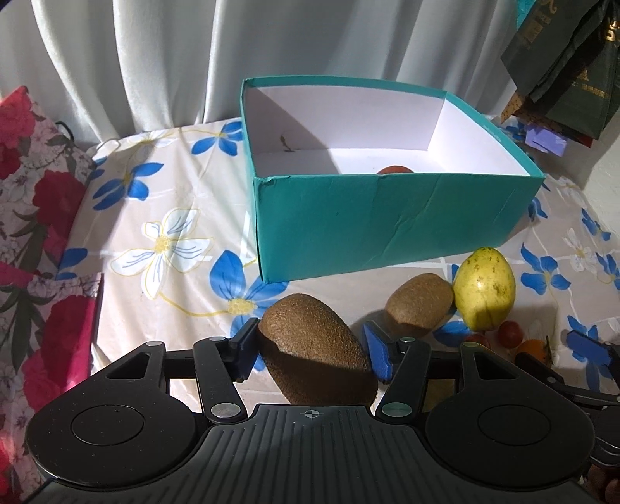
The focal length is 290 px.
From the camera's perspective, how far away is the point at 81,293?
8.42 inches

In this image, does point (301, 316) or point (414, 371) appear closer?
point (414, 371)

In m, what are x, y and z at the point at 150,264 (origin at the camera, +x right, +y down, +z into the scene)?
(-0.150, 0.008, 0.244)

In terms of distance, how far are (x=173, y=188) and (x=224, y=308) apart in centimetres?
17.5

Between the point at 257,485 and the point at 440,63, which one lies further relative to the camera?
the point at 440,63

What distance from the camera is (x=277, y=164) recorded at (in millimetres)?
349

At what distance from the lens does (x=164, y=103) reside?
36.1cm

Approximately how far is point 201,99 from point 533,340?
525 mm

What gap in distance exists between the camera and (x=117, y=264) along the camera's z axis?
240 mm

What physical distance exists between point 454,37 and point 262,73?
36.4 cm

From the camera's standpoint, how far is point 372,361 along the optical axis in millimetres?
119

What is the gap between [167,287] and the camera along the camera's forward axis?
0.754 ft

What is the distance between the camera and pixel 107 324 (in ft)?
0.663

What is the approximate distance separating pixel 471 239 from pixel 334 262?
0.146 meters

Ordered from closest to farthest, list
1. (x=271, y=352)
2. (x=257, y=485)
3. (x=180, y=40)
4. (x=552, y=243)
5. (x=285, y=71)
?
(x=257, y=485) → (x=271, y=352) → (x=180, y=40) → (x=552, y=243) → (x=285, y=71)

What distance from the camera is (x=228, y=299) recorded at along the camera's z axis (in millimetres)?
231

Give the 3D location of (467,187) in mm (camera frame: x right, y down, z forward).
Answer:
(121, -53, 197)

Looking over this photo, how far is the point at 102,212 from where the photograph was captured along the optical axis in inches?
11.10

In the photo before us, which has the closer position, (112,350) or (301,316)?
(301,316)

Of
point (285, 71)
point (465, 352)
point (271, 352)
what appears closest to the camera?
point (465, 352)

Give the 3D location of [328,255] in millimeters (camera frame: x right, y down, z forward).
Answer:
(14, 0, 229)

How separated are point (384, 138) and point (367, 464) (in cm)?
40.9

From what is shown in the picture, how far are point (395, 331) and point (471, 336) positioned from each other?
2.78 inches
